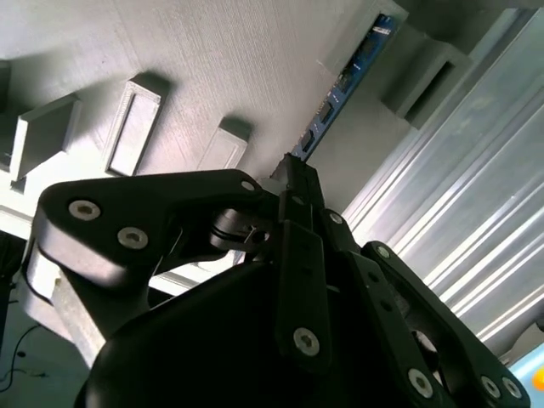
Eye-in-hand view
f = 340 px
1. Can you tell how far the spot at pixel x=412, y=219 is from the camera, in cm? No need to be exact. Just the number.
22
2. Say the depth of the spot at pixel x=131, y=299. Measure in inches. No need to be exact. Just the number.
3
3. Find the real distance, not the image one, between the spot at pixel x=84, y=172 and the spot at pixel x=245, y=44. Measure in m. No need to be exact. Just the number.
0.12
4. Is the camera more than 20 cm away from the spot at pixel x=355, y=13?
No
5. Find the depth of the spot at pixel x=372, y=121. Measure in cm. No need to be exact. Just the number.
18
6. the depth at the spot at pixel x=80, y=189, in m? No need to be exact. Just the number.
0.08
